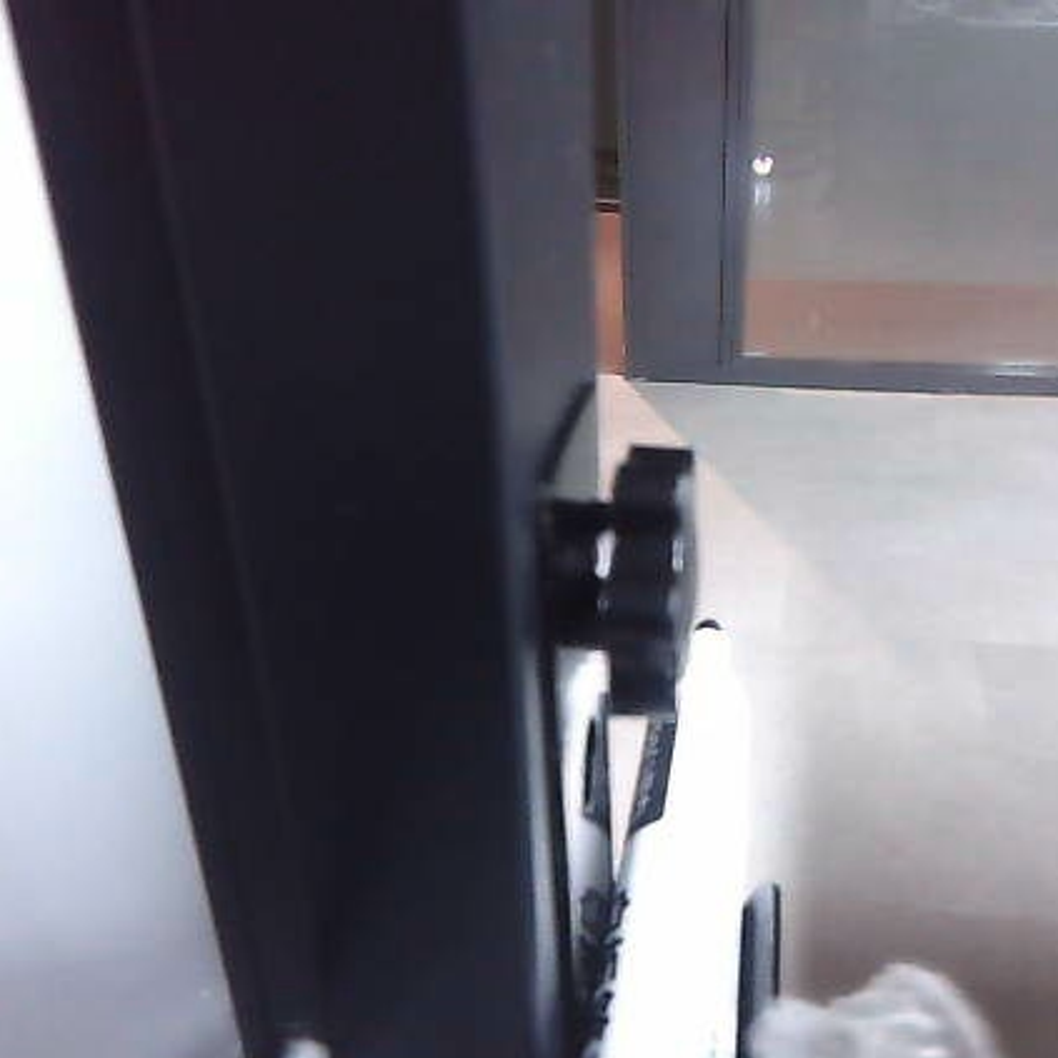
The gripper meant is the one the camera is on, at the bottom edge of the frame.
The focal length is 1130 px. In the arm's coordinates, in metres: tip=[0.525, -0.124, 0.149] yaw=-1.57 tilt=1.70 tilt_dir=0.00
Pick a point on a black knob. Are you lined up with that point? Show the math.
Black knob: pixel (641, 569)
Spot straight below the gripper: (543, 1039)
Offset right in the picture ≈ 0.008 m
Offset up in the picture ≈ 0.010 m
Picture right, in the arm's axes = (cos(yaw), sin(yaw)) = (cos(-1.57), sin(-1.57)) = (0.001, -1.000)
Picture up, in the arm's axes = (-sin(yaw), cos(yaw)) = (1.000, 0.001)
Move = offset right × picture right + offset up × picture up = 0.008 × (0.001, -1.000) + 0.010 × (1.000, 0.001) = (0.010, -0.008) m
Goal = tip + move = (0.525, -0.124) + (0.010, -0.008) = (0.535, -0.132) m
Length of the move = √(0.010² + (-0.008)²) = 0.013 m
Lined up (within 0.02 m)? 0.013 < 0.02, so yes
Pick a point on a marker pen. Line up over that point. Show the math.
Marker pen: pixel (674, 879)
Spot straight below the gripper: (543, 1039)
Offset right in the picture ≈ 0.011 m
Offset up in the picture ≈ 0.029 m
Picture right, in the arm's axes = (cos(yaw), sin(yaw)) = (cos(-1.57), sin(-1.57)) = (0.001, -1.000)
Picture up, in the arm's axes = (-sin(yaw), cos(yaw)) = (1.000, 0.001)
Move = offset right × picture right + offset up × picture up = 0.011 × (0.001, -1.000) + 0.029 × (1.000, 0.001) = (0.029, -0.011) m
Goal = tip + move = (0.525, -0.124) + (0.029, -0.011) = (0.554, -0.135) m
Length of the move = √(0.029² + (-0.011)²) = 0.031 m
Lined up to begin with (within 0.02 m)? 0.031 ≥ 0.02, so no
